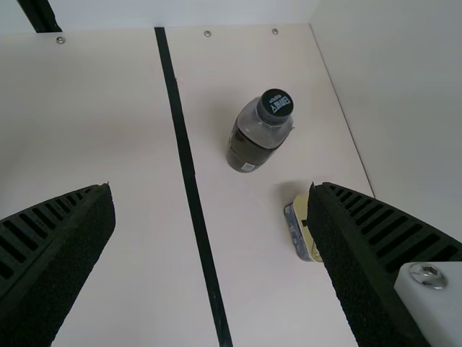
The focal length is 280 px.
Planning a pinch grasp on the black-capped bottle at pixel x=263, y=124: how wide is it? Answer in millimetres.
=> Around 64 mm
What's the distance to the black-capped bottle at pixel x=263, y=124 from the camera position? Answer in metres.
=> Around 0.337 m
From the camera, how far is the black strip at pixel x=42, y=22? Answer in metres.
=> Around 0.460 m
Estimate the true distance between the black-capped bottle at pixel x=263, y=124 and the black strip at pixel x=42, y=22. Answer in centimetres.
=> Around 41.6 cm
